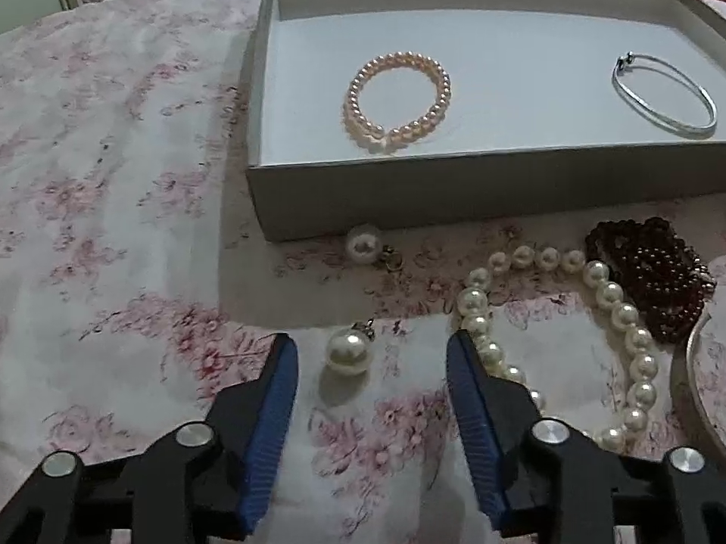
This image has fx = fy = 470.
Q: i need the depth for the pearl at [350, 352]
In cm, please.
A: 12.6 centimetres
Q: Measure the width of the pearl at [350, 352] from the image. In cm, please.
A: 1.3 centimetres
